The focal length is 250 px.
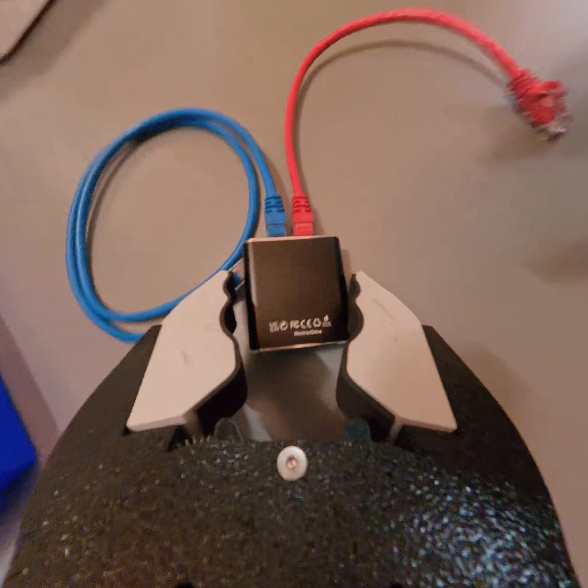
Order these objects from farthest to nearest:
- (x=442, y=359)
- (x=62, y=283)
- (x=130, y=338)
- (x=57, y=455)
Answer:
(x=62, y=283) > (x=130, y=338) > (x=442, y=359) > (x=57, y=455)

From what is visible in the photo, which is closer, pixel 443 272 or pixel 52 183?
pixel 443 272

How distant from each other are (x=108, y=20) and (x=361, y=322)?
0.356 metres

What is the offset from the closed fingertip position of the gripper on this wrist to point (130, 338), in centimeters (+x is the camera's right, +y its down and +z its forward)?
(-10.6, 4.0, 1.8)

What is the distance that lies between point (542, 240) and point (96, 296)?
0.918ft

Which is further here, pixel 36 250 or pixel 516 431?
pixel 36 250

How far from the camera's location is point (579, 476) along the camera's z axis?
112 millimetres

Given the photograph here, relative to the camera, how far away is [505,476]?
5.1 centimetres

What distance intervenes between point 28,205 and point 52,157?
0.045 m

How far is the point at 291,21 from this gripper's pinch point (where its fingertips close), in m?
0.204

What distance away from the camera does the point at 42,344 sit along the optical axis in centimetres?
17.8

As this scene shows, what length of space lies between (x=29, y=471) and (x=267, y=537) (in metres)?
0.223

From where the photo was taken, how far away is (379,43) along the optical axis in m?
0.172

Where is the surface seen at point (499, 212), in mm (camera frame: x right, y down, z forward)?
(115, -45, 138)

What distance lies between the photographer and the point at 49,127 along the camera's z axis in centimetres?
21.7

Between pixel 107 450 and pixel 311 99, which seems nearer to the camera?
pixel 107 450

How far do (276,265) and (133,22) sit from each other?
0.926 ft

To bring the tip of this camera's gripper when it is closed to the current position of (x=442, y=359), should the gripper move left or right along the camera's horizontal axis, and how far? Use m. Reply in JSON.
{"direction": "right", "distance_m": 0.046}

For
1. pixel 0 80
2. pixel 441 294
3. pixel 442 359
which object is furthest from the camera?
pixel 0 80

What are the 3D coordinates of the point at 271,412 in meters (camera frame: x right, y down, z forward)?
(-0.013, 0.068, 0.142)

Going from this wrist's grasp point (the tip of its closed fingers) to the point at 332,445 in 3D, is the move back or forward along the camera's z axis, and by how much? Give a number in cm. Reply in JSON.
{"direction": "back", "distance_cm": 9.1}

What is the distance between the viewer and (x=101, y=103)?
0.210 metres

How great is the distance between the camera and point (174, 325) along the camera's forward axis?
89 millimetres

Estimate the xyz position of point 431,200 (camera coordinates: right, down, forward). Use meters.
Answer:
(0.081, -0.056, 0.147)

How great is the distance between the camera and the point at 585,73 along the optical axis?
0.143 metres

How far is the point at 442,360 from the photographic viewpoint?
7.6 centimetres

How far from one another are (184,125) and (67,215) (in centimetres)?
11.6
